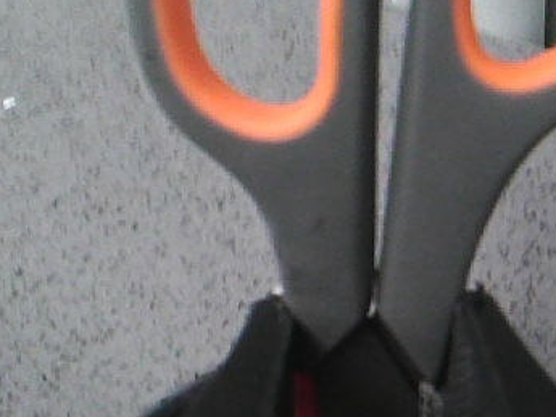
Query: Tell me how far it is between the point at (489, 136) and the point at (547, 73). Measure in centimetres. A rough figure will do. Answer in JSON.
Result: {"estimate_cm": 1}
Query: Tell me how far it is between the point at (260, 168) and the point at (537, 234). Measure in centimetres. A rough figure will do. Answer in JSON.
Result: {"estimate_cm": 19}
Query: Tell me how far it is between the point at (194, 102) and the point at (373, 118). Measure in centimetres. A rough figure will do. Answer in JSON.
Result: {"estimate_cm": 2}
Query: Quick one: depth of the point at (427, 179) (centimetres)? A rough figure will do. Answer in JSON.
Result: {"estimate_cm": 10}
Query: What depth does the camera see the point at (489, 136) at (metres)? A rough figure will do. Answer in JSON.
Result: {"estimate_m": 0.09}
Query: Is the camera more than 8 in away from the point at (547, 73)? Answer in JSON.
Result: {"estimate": false}
